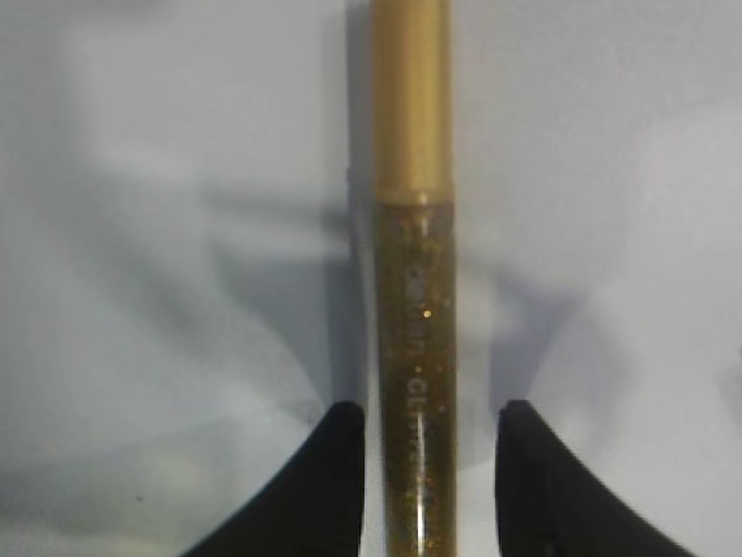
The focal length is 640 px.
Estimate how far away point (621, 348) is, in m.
0.13
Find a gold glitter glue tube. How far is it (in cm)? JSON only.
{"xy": [410, 15], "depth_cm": 9.6}
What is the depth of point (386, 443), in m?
0.11
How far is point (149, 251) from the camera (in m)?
0.12
